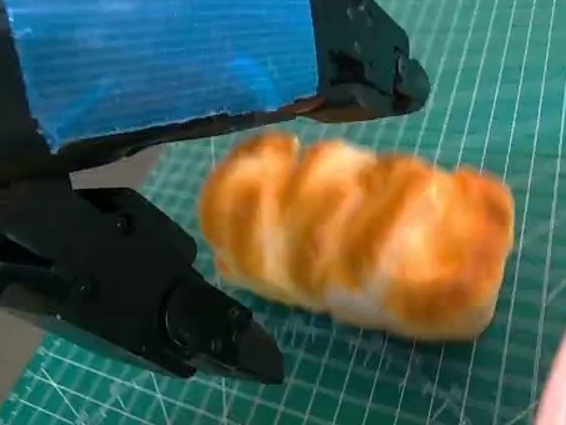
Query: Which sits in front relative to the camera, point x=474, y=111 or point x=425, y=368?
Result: Point x=425, y=368
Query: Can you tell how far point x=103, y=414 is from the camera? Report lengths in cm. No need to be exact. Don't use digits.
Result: Nineteen centimetres
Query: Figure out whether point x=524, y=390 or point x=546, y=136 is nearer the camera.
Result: Point x=524, y=390
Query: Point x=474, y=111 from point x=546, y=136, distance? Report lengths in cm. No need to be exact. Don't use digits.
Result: Three centimetres
